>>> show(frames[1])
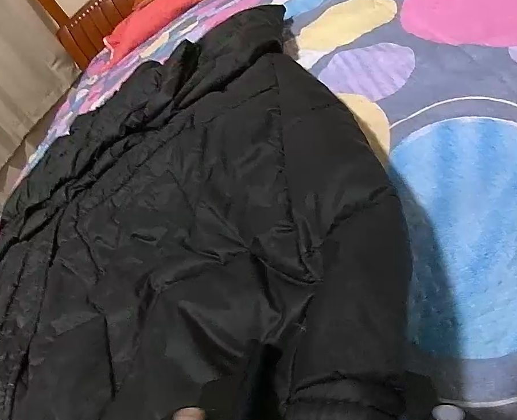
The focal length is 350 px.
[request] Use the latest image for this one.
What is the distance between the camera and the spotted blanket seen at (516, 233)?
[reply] ~0.104 metres.
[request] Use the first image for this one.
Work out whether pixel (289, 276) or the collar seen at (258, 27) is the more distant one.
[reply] The collar seen at (258, 27).
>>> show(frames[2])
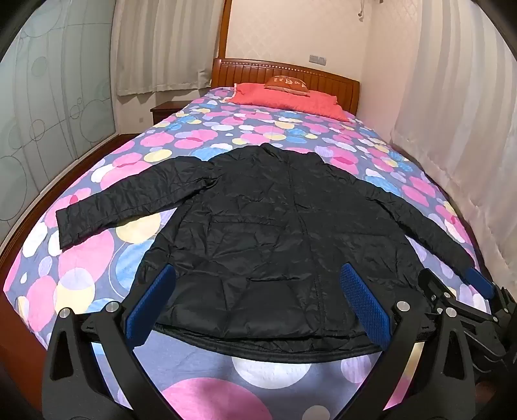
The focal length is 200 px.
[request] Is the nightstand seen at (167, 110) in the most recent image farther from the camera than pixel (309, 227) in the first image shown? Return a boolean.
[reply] True
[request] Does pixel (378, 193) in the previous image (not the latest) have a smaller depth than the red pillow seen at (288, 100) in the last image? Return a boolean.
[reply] True
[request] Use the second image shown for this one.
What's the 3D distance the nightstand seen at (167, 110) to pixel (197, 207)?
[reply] ~1.667 metres.
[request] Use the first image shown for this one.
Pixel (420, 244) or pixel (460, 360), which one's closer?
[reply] Pixel (460, 360).
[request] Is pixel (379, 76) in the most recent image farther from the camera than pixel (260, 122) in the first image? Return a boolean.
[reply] True
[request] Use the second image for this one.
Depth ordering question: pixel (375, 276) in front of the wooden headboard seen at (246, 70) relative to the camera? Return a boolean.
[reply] True
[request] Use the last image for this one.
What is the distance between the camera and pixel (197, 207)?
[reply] ~0.373 metres.
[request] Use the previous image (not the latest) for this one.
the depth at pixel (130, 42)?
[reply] ~1.319 metres.
